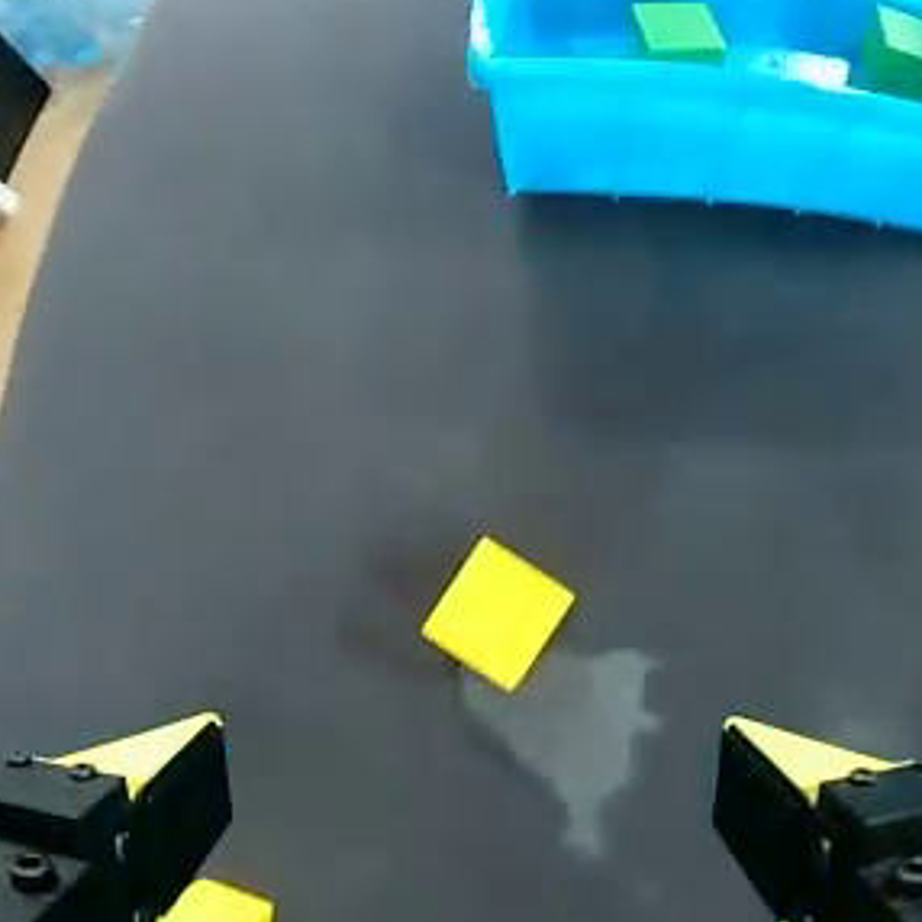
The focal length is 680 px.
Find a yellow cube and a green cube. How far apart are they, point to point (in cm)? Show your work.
Yellow cube: at (498, 610), depth ≈ 18.0 cm
Green cube: at (901, 62), depth ≈ 19.7 cm
Offset in the image plane ≈ 26.7 cm
Depth offset = 19.7 - 18.0 = 1.7 cm
Total distance = sqrt(offset in the image plane^2 + depth offset^2) = sqrt(26.7^2 + 1.7^2) = 26.8 cm
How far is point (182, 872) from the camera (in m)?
0.088
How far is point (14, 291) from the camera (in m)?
1.141
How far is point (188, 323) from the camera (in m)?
0.243
